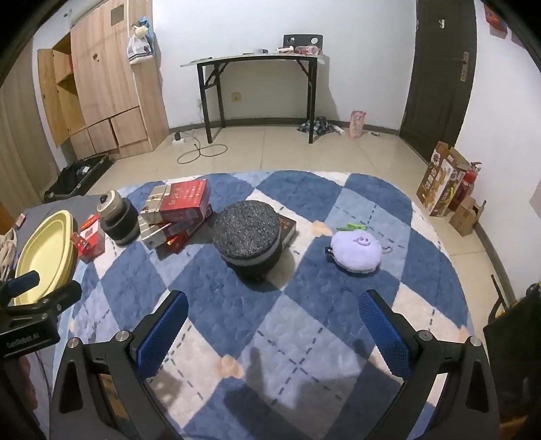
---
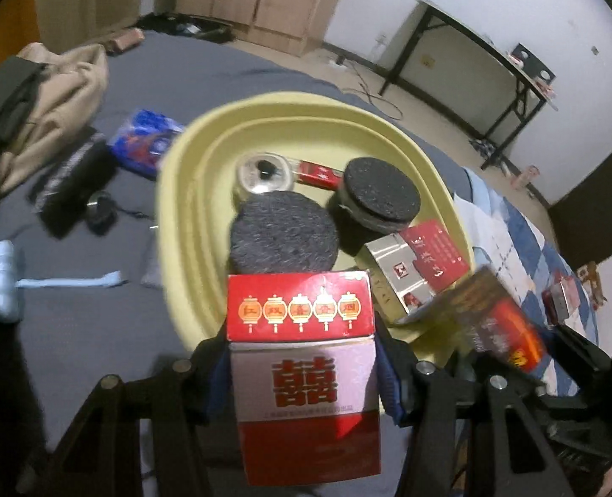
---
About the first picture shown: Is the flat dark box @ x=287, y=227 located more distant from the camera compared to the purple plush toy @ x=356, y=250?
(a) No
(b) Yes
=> b
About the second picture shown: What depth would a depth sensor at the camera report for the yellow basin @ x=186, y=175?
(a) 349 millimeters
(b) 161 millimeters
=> b
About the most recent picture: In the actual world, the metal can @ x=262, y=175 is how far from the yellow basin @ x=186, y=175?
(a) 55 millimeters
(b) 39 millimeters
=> a
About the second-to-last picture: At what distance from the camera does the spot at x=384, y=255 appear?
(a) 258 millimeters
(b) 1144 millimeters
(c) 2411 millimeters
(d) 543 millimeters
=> a
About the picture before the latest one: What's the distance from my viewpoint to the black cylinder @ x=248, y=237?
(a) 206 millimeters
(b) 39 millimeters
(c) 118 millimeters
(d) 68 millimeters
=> a
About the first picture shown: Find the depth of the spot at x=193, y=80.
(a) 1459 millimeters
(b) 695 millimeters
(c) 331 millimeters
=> a
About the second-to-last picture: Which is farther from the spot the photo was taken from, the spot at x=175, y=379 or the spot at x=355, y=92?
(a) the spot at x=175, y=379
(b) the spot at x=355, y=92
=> b
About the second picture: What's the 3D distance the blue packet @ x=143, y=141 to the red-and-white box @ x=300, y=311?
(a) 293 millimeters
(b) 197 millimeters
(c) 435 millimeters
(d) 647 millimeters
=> b
